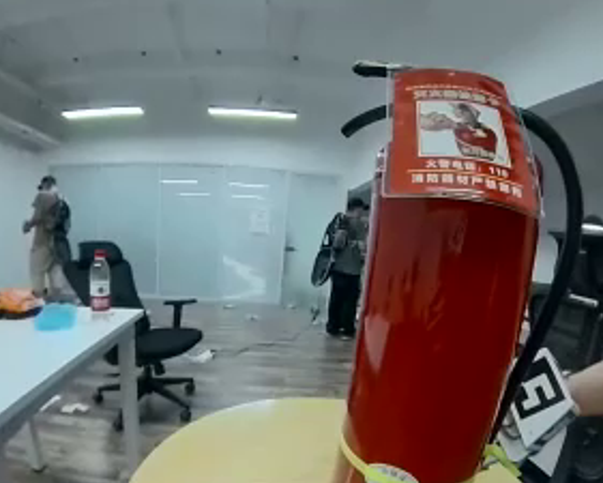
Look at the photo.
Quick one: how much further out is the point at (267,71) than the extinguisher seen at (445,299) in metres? 4.75 metres
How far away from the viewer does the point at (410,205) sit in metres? 0.22 metres
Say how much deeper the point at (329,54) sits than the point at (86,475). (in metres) 3.56 metres
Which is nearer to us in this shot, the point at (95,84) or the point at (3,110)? the point at (3,110)
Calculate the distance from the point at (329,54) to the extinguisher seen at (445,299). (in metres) 5.14 metres
